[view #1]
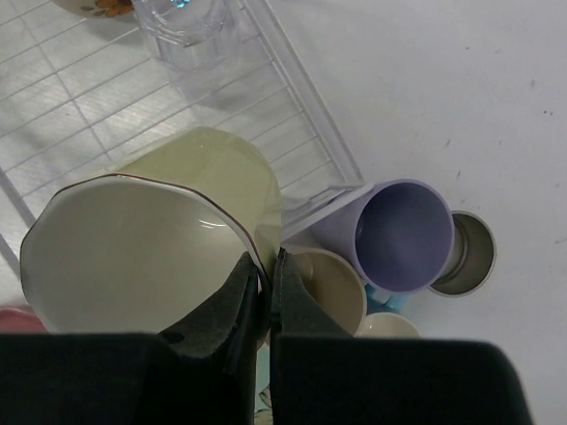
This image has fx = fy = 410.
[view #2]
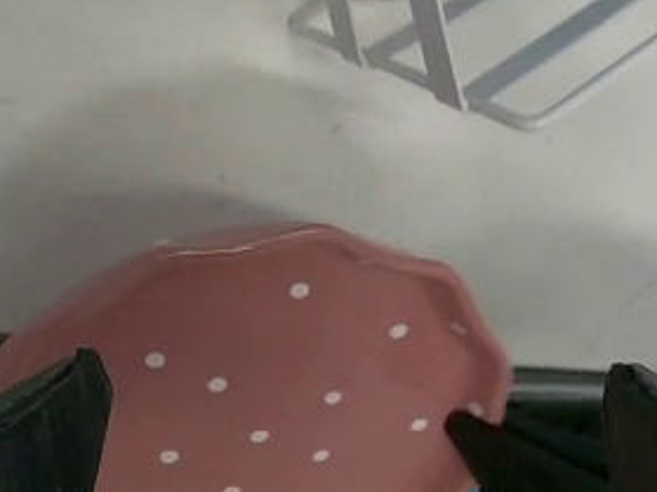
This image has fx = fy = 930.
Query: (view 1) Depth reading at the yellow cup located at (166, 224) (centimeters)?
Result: 19.0 cm
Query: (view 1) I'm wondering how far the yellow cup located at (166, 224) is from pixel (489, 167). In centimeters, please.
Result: 39.0 cm
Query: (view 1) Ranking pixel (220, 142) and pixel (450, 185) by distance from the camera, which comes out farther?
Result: pixel (450, 185)
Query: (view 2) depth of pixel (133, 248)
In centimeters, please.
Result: 37.1 cm
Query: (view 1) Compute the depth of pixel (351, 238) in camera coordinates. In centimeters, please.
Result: 29.4 cm
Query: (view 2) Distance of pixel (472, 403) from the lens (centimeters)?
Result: 35.3 cm
